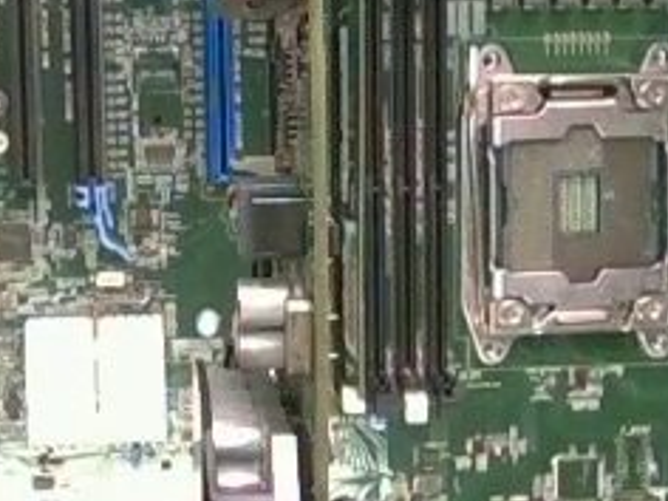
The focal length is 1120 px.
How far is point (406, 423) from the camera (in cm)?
36.8
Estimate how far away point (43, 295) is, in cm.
35.8
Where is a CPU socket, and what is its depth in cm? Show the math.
Location: (576, 165)
Opposite edges: (576, 75), (576, 335)
Apparent size = 335 - 75 = 260 px
Physical size ~ 8.4 cm
Distance = focal length * physical size / apparent size = 1120 * 8.4 / 260 = 36.2 cm
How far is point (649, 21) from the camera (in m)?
0.359
